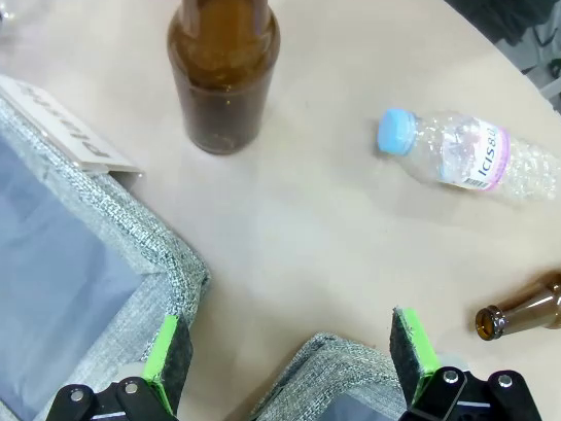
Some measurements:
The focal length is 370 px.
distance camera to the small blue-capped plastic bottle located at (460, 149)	23.9 cm
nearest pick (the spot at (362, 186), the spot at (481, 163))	The spot at (481, 163)
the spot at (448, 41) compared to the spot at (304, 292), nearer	The spot at (304, 292)
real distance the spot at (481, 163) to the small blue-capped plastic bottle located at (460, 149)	1.8 cm
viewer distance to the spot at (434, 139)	24.6 cm
